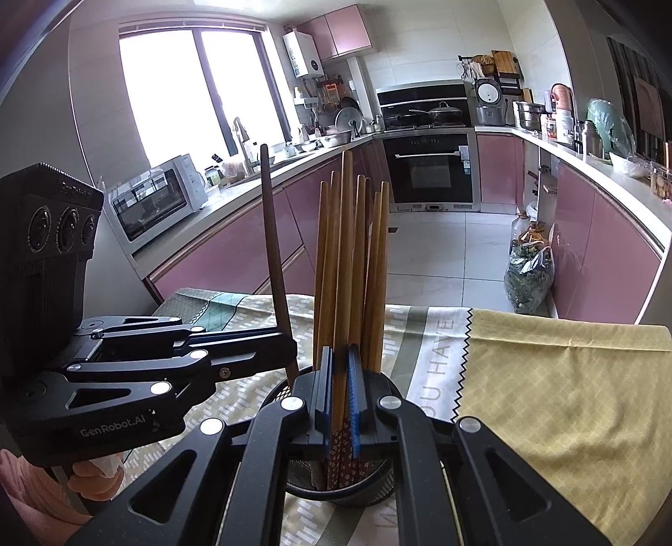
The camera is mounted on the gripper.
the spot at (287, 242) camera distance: 1.17 m.
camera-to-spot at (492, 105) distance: 1.55 m.
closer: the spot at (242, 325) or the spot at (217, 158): The spot at (242, 325).
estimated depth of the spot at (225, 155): 1.52 m.
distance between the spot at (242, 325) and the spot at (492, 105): 2.58 m.
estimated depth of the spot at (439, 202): 2.17 m.
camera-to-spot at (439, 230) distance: 1.95 m.
